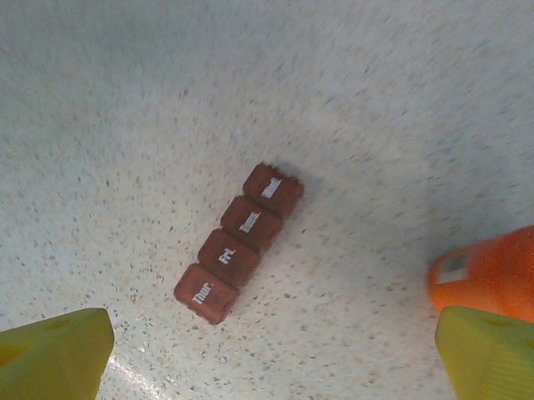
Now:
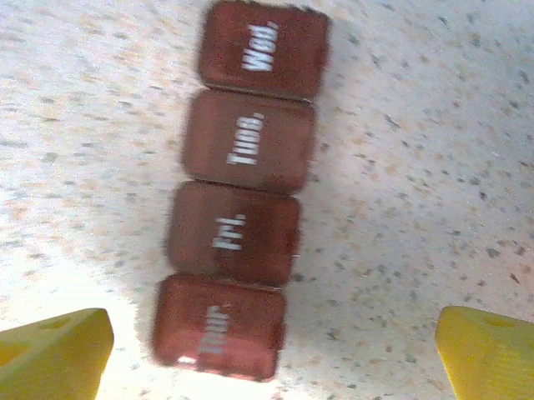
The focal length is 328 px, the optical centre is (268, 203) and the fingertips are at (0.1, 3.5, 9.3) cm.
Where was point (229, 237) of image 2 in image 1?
[226, 257]
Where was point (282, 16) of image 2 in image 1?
[285, 177]
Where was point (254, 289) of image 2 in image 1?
[227, 284]
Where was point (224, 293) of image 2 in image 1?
[213, 279]
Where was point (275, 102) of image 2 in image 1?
[268, 211]
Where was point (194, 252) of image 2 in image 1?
[210, 260]
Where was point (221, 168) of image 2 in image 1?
[235, 229]
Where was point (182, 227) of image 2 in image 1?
[209, 245]
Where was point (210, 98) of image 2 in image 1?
[242, 200]
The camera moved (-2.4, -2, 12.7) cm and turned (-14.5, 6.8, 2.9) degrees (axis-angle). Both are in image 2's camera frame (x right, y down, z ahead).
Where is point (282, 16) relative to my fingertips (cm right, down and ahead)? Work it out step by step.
Same point in image 1: (285, 177)
Lens distortion: small
Without the rotation = (285, 177) rotated by (14.5, -6.8, -2.9) degrees = (242, 90)
Shift in y = 90 − 16 = 74 px
Pixels from centre = 90 − 203 = -113 px
Depth = (focal length × move down − pixels from centre × move ahead) / shift = (328 × (-2) − (-113) × 12.7) / 74 = (-656 − (-1435.1)) / 74 = 779.1 / 74 = 10.5 cm
Right of the camera = (x − centre x) × depth / focal length = (282 − 268) × 10.5 / 328 = 0.4 cm
Down from the camera = (y − centre y) × depth / focal length = (16 − 203) × 10.5 / 328 = -6.0 cm
Offset = (right, down, depth) − fingertips = (0.4, -6.0, 10.5) − (0.1, 3.5, 9.3) = (0.3, -9.5, 1.2) cm
Would the fingertips close on that exact spot? no
